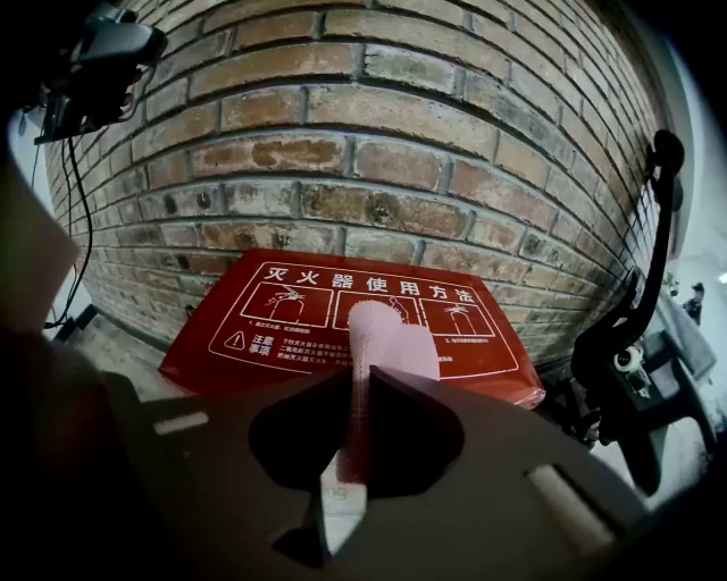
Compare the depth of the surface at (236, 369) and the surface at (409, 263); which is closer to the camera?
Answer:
The surface at (236, 369) is nearer.
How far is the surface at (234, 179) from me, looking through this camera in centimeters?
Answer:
Close to 18.3cm.
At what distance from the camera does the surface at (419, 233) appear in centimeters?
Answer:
Depth: 23.8cm.
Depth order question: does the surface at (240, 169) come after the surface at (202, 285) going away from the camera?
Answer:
no
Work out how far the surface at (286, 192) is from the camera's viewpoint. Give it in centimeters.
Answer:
I'd say 20.1cm.
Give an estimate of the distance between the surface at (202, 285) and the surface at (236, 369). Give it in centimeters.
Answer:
Roughly 31.7cm in a straight line.
